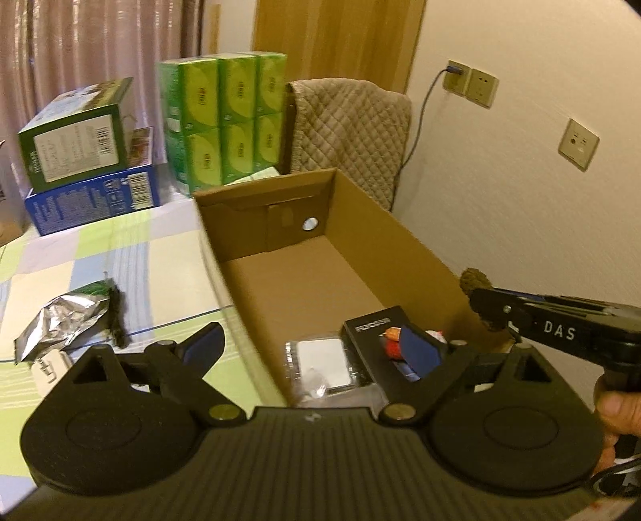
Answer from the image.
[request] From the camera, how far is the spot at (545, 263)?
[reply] Depth: 578 mm.
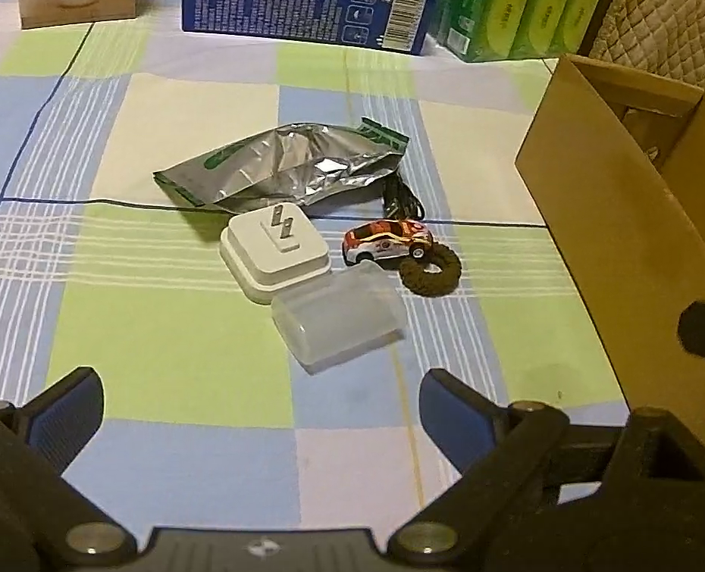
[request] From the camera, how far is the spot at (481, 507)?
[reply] Depth: 72 mm.
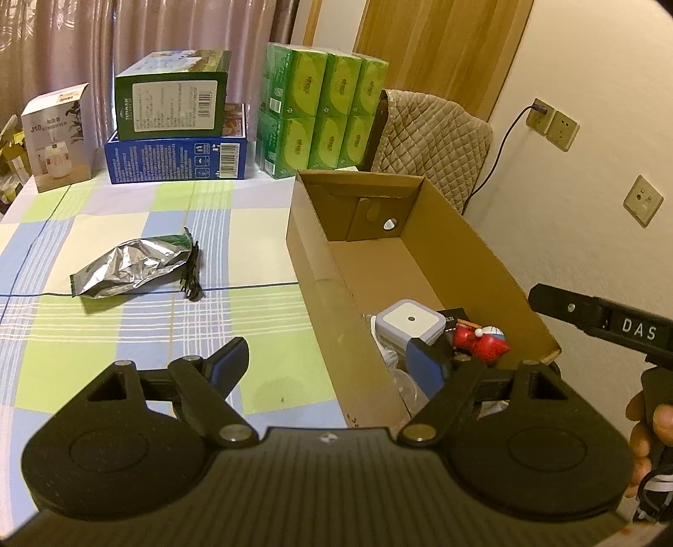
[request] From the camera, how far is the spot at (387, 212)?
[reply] Depth: 504 mm.
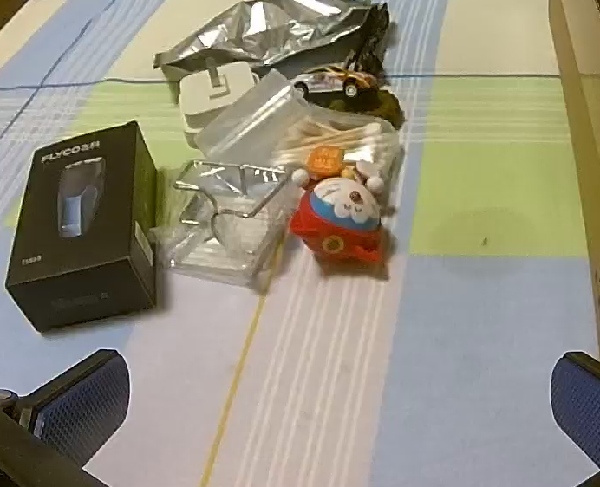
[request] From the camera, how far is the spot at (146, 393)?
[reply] Depth: 334 mm.
